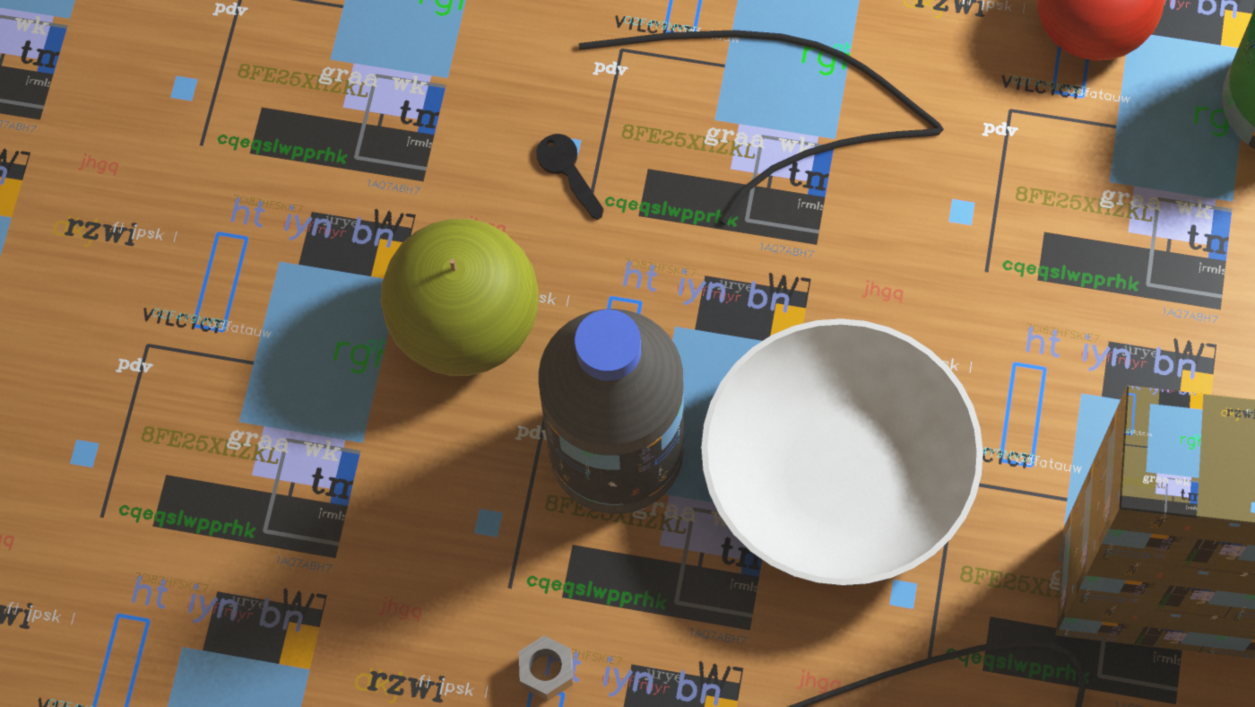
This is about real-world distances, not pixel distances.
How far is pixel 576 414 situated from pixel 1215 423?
29.3 centimetres

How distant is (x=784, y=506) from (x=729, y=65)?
0.25 metres

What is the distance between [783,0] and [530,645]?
1.271 feet

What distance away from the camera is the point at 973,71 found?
141.8 centimetres

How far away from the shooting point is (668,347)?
1243 millimetres

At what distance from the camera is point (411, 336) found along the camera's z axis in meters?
1.31

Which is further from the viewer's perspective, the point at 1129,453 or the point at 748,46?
the point at 748,46

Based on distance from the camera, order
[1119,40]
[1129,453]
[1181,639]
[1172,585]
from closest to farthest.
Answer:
[1129,453]
[1172,585]
[1181,639]
[1119,40]

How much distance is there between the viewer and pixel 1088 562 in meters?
1.20

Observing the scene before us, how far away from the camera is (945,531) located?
50.86 inches

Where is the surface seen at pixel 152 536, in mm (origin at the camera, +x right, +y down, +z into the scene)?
(-240, 93, 1334)

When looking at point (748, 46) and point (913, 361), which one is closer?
point (913, 361)

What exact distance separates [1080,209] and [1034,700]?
0.27 m

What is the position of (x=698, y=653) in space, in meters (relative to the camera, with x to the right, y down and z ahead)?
(0.035, 0.149, 1.306)

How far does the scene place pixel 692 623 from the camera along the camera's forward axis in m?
1.31

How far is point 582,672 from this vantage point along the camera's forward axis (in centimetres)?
130.4

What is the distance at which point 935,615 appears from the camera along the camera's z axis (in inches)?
51.58
